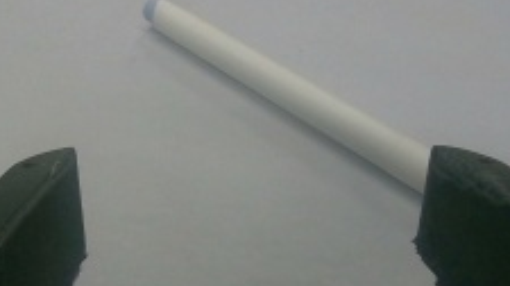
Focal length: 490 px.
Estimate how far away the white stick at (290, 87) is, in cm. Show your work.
True size ≈ 1.3 cm
Endpoints: (279, 106), (298, 75)
Apparent size = √((298 - 279)² + (106 - 75)²) = 36 px
Distance from the camera = focal length · true size / apparent size = 490 · 1.3 / 36 = 17.7 cm
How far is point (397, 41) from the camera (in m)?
0.193
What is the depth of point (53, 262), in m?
0.082
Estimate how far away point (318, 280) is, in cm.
14.1
